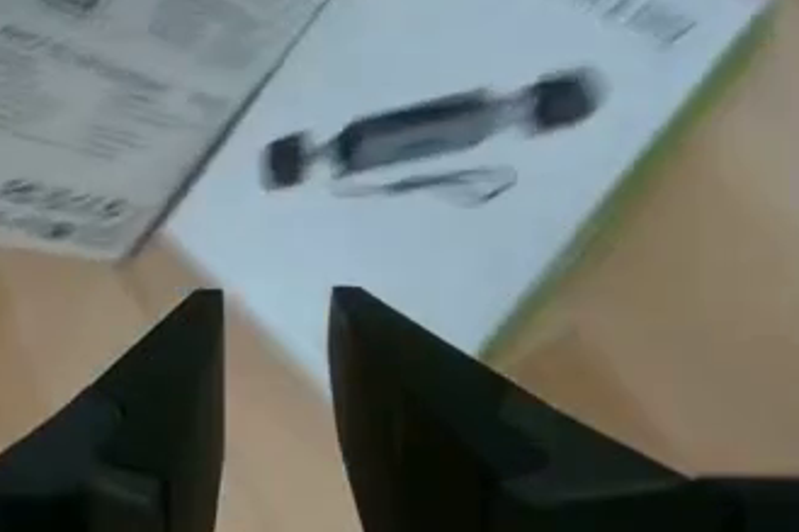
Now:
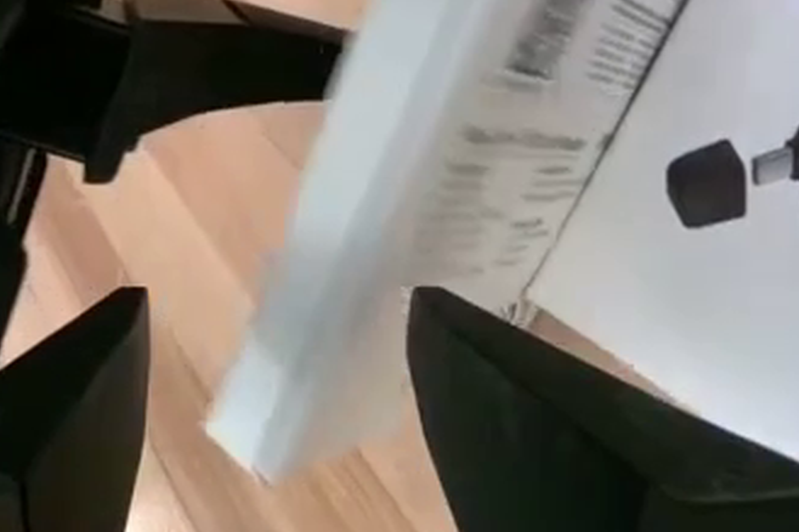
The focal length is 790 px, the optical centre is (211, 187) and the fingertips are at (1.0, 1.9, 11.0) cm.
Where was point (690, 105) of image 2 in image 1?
[297, 100]
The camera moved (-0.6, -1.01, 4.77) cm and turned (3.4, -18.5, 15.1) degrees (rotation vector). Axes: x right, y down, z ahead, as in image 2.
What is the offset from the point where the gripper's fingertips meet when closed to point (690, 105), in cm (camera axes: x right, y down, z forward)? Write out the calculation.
Same point in image 1: (297, 100)
Lens distortion: small
With the camera's turn undone = (297, 100) rotated by (-3.4, 18.5, -15.1) degrees = (547, 85)
Shift in x = 547 - 690 = -143 px
Pixels from centre = 547 - 211 = 336 px
Depth = (focal length × move right - pixels from centre × move ahead) / shift = (790 × (-0.6) - 336 × 4.77) / (-143) = (-474 - 1602.72) / (-143) = -2076.72 / (-143) = 14.5 cm
Right of the camera = (x - centre x) × depth / focal length = (690 - 211) × 14.5 / 790 = 8.8 cm
Down from the camera = (y - centre y) × depth / focal length = (105 - 187) × 14.5 / 790 = -1.5 cm
From the fingertips = (right, down, depth) - fingertips = (8.8, -1.5, 14.5) - (1.0, 1.9, 11.0) = (7.8, -3.4, 3.5) cm
Would the fingertips close on that exact spot? no
